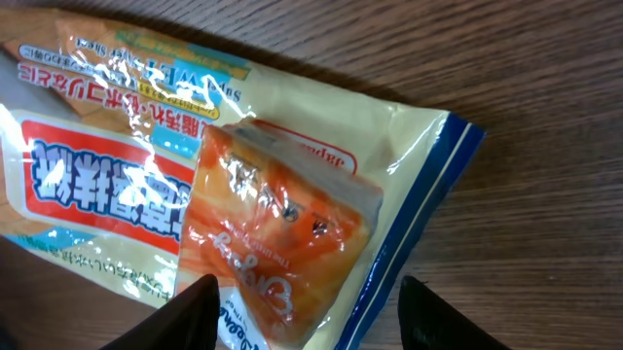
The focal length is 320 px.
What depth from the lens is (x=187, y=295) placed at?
77 millimetres

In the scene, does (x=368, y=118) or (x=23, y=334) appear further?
(x=23, y=334)

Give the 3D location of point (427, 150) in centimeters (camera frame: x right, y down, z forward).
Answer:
(3.7, -0.7, 9.7)

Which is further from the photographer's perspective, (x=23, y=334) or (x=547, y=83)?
(x=23, y=334)

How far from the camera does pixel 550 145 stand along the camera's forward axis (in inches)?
3.82

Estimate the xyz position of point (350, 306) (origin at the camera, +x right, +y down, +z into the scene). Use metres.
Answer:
(0.017, 0.052, 0.124)

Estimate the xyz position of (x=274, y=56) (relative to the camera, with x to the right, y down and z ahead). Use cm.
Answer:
(-1.3, -4.4, 11.8)

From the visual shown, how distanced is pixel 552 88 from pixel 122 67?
14.4 centimetres

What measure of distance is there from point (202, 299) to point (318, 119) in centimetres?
6.3

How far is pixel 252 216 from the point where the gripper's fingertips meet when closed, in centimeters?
2.9

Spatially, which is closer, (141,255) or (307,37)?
(307,37)

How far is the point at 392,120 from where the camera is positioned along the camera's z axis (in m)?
0.101

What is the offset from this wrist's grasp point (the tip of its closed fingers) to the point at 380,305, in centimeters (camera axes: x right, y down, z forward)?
(2.9, 1.9, 3.3)

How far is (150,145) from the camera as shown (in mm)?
126

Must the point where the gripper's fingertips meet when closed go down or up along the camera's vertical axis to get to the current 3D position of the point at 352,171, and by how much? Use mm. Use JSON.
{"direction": "up", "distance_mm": 36}

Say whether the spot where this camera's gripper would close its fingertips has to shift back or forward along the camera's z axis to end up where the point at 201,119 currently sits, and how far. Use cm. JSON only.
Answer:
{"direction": "forward", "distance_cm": 2.1}

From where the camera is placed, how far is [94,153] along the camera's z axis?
0.422 feet

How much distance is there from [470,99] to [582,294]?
0.081 meters

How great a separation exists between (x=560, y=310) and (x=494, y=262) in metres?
0.029

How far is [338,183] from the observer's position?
89 millimetres

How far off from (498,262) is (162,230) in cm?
13.6

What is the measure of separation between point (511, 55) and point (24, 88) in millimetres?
170

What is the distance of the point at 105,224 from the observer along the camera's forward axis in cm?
13.9

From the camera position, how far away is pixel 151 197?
0.133 m

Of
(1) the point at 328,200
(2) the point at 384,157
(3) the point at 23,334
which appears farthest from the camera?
(3) the point at 23,334

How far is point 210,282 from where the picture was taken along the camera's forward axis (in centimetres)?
8.8

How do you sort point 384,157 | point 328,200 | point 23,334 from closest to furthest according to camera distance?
point 328,200 → point 384,157 → point 23,334
